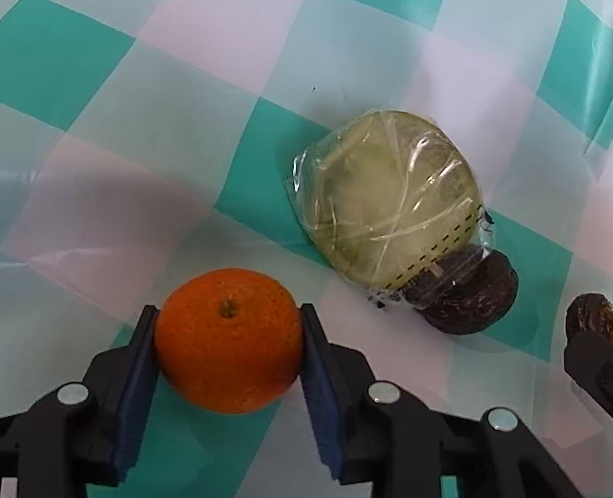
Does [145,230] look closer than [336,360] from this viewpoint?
No

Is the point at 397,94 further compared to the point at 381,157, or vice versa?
the point at 397,94

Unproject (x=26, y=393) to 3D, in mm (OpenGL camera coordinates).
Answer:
(-84, -48, -99)

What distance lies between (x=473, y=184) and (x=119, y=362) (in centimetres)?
11.9

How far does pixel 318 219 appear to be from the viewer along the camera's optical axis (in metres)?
0.147

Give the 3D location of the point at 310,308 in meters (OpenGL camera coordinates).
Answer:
(0.001, -0.017, -0.117)

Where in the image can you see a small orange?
(230, 348)

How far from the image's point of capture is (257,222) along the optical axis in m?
0.148

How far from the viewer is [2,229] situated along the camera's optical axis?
10.9cm

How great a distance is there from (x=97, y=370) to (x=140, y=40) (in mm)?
127

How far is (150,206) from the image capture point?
12.9 cm

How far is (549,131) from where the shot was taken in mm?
161

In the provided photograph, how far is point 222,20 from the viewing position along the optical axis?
0.493 feet

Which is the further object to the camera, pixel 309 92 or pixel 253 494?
pixel 309 92

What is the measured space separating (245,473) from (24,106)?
0.139 m

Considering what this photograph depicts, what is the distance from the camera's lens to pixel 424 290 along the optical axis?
140 mm

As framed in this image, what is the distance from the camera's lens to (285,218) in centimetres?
15.3

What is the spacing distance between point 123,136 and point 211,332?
0.250ft
